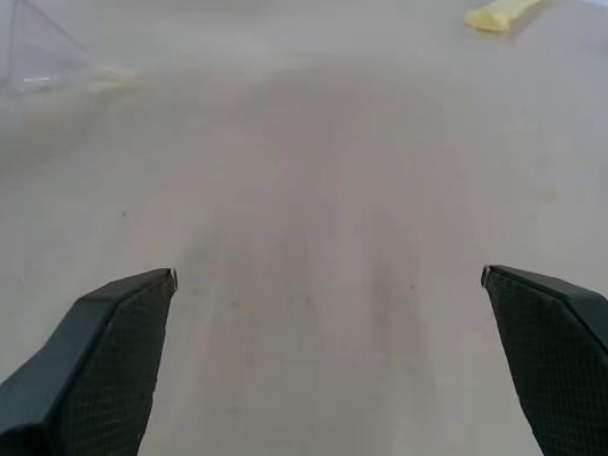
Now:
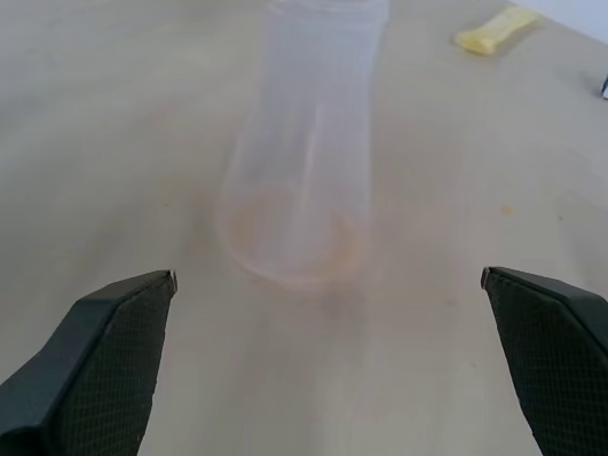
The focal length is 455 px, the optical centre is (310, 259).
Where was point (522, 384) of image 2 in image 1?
on the gripper
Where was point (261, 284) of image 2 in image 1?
[233, 302]
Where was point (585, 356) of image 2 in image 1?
on the gripper
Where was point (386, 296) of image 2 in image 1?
[397, 307]
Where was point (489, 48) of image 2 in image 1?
[503, 24]
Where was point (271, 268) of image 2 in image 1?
[248, 281]
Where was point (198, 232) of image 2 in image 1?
[158, 243]
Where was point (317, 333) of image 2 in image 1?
[306, 363]
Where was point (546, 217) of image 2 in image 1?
[595, 196]
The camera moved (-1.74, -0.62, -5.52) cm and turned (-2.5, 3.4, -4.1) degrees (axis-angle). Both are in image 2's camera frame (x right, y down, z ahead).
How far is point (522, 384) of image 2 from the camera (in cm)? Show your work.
Same point in image 1: it moves with the camera, so can't triangulate
Estimated depth ≈ 8.6 cm
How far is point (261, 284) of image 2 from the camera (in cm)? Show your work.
Same point in image 1: (233, 302)
Lens distortion: small
With the camera's turn undone = (233, 302) rotated by (2.5, -3.4, 4.1) degrees = (203, 276)
Disparity in x = 203 - 261 = -58 px
Pixels from centre = 203 - 310 = -107 px
Depth = (focal length * move right - pixels from centre * move ahead) / disparity = (455 * (-1.74) - (-107) * (-5.52)) / (-58) = (-791.7 - 590.64) / (-58) = -1382.34 / (-58) = 23.8 cm
